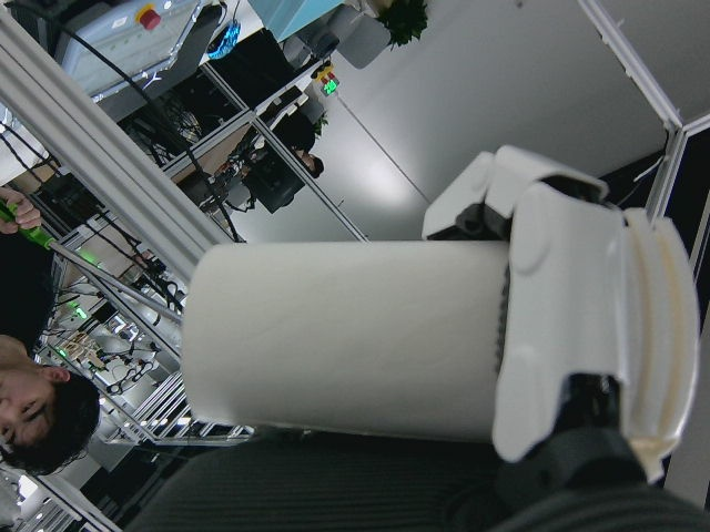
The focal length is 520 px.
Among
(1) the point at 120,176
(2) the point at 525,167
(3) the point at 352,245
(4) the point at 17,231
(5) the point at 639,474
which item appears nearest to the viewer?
(5) the point at 639,474

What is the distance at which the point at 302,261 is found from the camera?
121mm

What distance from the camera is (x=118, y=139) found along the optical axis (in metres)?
0.527

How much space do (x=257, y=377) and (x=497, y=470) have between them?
0.054m

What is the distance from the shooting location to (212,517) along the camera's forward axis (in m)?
0.086

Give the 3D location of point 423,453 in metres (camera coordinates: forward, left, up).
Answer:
(0.111, -0.014, -0.040)

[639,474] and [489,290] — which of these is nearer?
[639,474]

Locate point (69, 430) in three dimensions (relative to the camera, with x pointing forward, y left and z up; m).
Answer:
(1.134, 0.634, -0.357)

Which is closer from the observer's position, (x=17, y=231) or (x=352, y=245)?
(x=352, y=245)

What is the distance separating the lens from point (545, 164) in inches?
3.89

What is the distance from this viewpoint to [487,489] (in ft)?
0.298

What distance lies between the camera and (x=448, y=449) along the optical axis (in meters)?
0.112

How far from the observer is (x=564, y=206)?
87mm

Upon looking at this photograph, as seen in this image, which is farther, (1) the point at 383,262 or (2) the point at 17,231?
(2) the point at 17,231

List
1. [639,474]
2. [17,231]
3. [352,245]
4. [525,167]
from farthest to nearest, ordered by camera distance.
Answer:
[17,231], [352,245], [525,167], [639,474]

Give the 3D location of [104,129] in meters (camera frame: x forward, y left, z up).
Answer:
(0.522, 0.255, 0.143)

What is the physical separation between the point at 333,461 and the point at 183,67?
133.7cm

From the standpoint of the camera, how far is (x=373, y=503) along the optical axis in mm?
89

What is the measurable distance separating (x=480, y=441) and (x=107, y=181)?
50.4 cm

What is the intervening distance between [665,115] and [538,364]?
6.174 feet

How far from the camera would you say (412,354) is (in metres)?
0.107

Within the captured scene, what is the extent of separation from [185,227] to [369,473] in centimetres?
49.1
